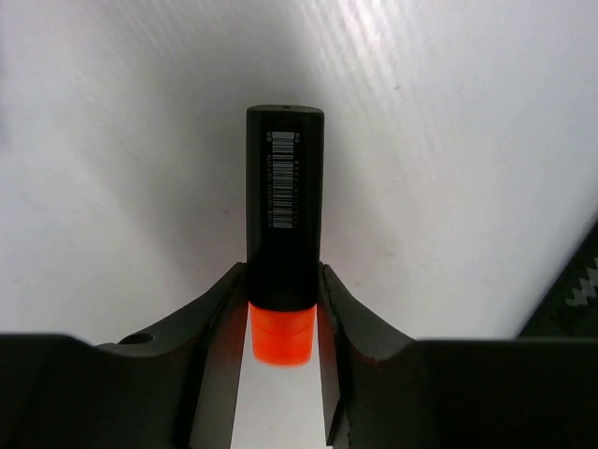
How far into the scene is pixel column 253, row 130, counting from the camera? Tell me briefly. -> Estimated at 12.4cm.
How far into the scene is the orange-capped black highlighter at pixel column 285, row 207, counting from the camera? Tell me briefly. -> Estimated at 12.9cm.
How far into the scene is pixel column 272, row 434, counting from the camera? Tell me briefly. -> Estimated at 26.3cm.
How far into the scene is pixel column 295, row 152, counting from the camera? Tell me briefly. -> Estimated at 12.4cm.
